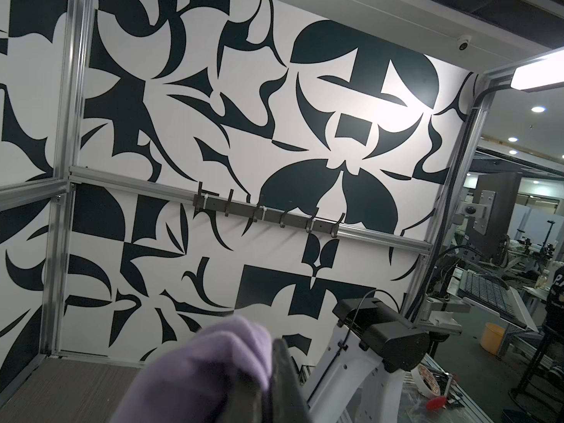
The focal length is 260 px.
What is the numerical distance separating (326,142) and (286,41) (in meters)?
0.256

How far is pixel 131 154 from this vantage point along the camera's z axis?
0.620 meters

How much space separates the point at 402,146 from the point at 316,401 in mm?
645

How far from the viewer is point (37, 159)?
1.671 ft

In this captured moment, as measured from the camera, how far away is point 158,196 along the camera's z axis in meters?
0.635

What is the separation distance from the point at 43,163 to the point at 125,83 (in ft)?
0.818

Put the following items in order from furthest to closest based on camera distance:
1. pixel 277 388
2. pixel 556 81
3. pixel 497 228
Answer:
pixel 497 228 → pixel 556 81 → pixel 277 388

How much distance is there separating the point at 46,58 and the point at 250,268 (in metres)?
0.640

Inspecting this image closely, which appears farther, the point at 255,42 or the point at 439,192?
the point at 439,192

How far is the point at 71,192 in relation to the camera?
0.598m

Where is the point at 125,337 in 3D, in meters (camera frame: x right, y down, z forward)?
(-0.450, 0.336, 0.710)

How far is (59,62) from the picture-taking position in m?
0.517

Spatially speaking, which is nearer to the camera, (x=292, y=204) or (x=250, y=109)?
(x=250, y=109)

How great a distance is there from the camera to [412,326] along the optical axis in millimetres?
393

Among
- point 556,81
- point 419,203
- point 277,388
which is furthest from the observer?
point 419,203

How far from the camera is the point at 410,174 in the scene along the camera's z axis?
0.785 m

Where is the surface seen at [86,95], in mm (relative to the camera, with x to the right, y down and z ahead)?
(-465, -258, 575)

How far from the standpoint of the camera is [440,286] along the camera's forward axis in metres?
0.868

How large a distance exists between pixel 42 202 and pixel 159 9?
1.631ft

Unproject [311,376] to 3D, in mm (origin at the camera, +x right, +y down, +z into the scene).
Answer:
(41, 220, 377)

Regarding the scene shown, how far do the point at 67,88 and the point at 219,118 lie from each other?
0.342 meters

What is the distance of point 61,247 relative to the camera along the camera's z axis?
601 millimetres

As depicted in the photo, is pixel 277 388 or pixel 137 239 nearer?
pixel 277 388
